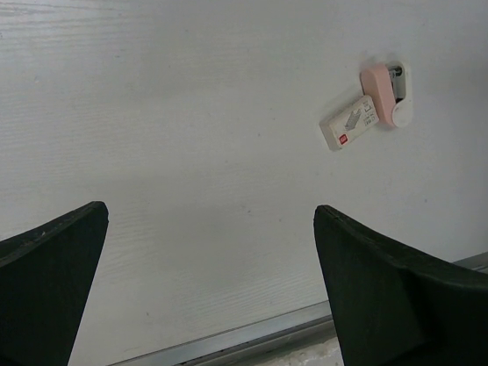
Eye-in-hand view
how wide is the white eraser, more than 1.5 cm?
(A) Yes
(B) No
A
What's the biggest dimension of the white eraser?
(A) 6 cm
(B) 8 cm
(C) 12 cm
A
